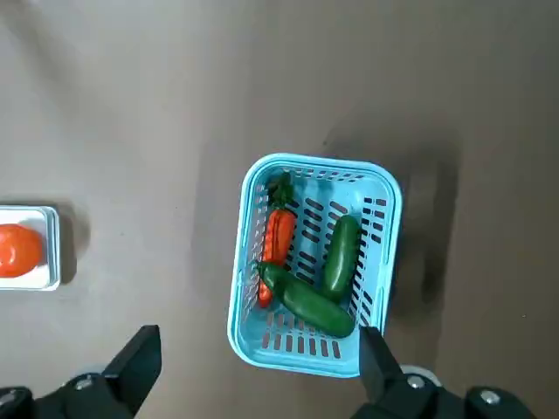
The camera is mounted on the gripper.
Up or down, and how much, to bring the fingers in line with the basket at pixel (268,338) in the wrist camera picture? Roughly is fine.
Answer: down 167 mm
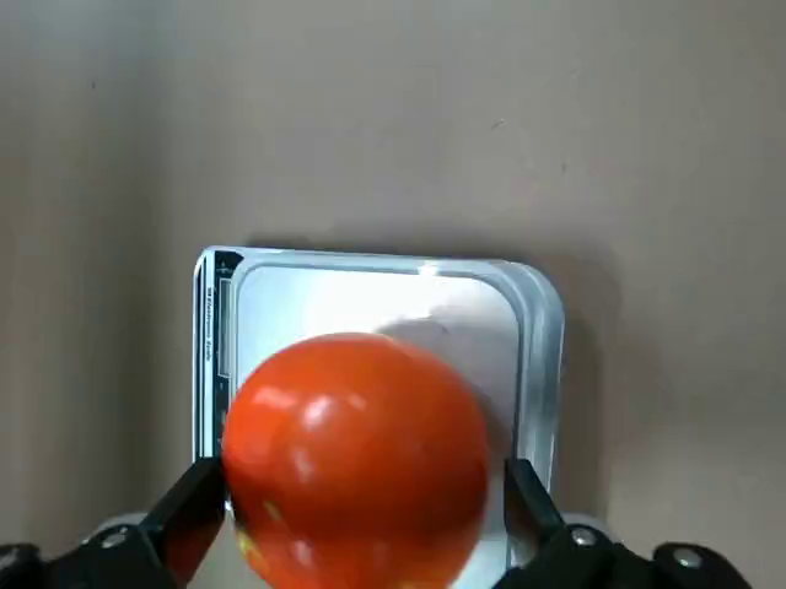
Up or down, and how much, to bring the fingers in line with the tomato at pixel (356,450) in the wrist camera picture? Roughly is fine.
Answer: up 19 mm
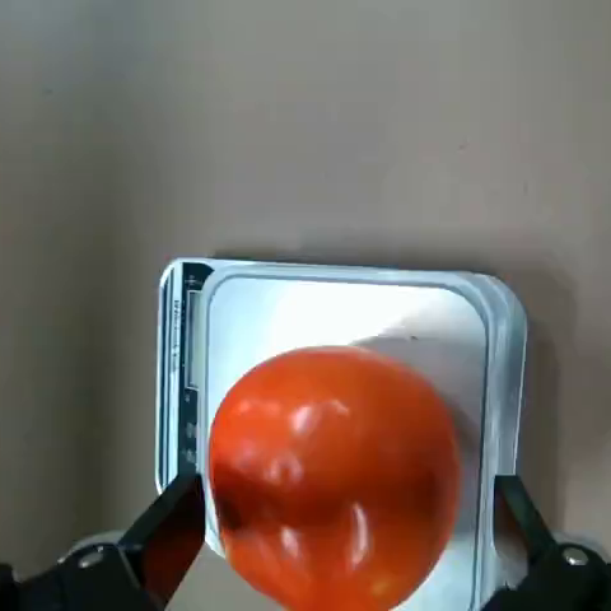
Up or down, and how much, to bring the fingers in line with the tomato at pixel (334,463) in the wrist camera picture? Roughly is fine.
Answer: up 13 mm
